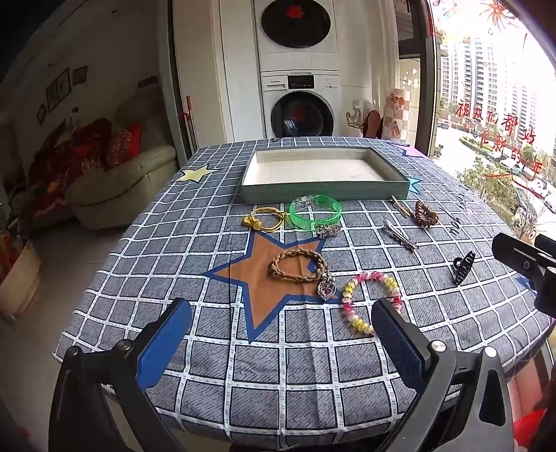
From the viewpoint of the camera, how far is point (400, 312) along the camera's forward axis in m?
0.17

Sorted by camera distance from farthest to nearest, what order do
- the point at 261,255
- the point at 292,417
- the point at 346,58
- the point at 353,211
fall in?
the point at 346,58 → the point at 353,211 → the point at 261,255 → the point at 292,417

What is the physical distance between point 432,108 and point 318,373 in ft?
5.13

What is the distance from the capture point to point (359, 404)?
118mm

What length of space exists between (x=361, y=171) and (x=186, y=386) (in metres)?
0.47

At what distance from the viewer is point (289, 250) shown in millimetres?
251

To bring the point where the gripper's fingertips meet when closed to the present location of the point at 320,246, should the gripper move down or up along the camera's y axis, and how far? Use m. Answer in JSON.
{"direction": "up", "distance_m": 0.024}

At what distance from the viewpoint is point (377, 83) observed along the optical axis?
3.962 ft

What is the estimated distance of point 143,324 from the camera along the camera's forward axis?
18.1 cm

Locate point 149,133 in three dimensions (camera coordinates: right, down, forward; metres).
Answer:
(-1.035, -0.824, 1.321)

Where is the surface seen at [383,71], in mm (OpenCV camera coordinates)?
(759, -1221, 1081)

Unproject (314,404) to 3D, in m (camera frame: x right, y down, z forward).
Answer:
(0.026, 0.125, 0.124)

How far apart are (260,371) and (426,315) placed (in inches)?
6.64

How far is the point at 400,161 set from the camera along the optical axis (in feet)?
1.61

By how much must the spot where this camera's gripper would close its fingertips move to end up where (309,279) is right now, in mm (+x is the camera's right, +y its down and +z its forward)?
(30, 8, 85)

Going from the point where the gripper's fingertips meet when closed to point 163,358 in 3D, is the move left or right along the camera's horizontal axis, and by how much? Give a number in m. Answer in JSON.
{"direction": "left", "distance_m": 0.050}

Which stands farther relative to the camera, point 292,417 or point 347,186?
point 347,186

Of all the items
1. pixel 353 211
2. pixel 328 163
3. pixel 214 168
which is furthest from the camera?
pixel 214 168

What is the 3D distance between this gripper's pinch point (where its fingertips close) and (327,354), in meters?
0.08

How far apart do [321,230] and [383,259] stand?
0.09 metres

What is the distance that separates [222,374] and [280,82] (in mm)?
1694

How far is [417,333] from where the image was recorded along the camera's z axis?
0.07 meters

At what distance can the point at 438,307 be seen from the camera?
174 millimetres

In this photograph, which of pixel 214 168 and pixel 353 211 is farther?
pixel 214 168

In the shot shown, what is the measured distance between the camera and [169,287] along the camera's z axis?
22.1cm

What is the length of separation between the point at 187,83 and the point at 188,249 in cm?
133.0

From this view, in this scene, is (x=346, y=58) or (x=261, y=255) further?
(x=346, y=58)
